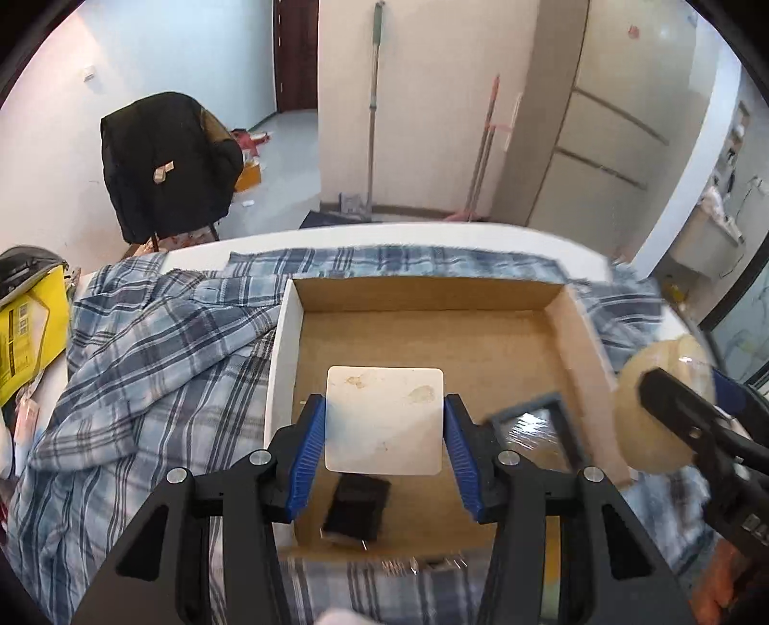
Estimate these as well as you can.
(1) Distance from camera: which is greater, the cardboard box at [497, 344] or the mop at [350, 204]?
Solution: the mop
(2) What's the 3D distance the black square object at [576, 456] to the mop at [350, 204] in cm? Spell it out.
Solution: one hundred fifty-seven centimetres
